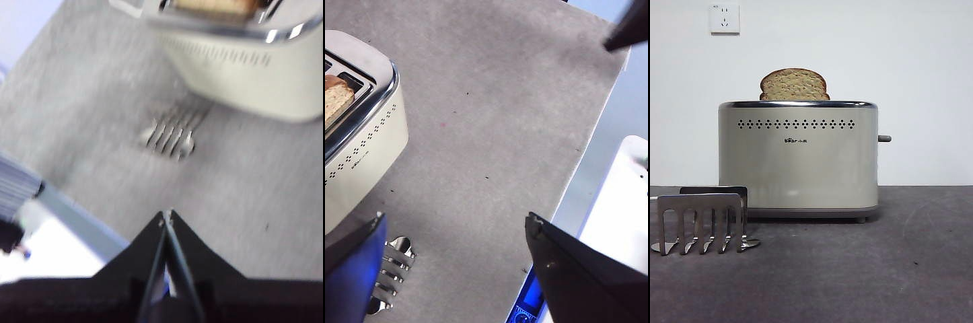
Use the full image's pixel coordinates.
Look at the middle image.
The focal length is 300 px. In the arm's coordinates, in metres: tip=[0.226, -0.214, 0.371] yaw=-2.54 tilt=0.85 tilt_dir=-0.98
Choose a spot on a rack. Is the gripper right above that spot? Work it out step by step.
Rack: at (392, 272)
Where the gripper would land: (453, 297)
Error right in the image ≈ -0.093 m
Error up in the image ≈ 0.035 m
Image right, in the arm's axes = (cos(yaw), sin(yaw)) = (cos(-2.54), sin(-2.54)) = (-0.824, -0.566)
Image up, in the arm's axes = (-sin(yaw), cos(yaw)) = (0.566, -0.824)
Move = error right × image right + error up × image up = -0.093 × (-0.824, -0.566) + 0.035 × (0.566, -0.824) = (0.096, 0.024) m
New position = tip + move = (0.226, -0.214) + (0.096, 0.024) = (0.322, -0.190) m
Length of the move = √(0.096² + 0.024²) = 0.099 m
Lined up (within 0.02 m)? 0.099 ≥ 0.02, so no
